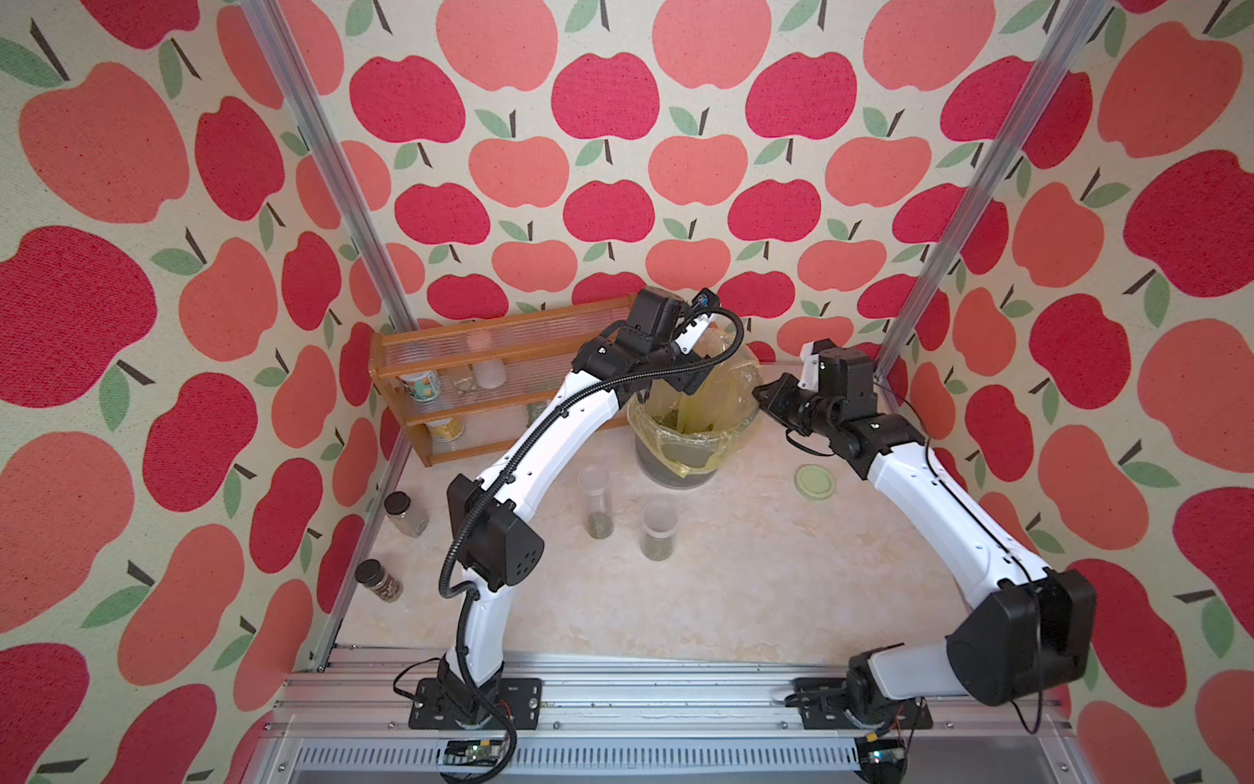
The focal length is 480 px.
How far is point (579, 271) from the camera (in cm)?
107.3
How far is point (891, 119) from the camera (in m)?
0.847
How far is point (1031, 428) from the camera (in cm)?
80.1
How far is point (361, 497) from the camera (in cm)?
99.0
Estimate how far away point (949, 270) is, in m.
1.011
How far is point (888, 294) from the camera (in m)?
1.102
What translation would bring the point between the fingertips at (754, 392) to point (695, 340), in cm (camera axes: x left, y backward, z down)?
11.9, 12.2, -7.2
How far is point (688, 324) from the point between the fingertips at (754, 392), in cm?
21.4
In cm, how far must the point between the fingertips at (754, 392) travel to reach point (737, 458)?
26.7
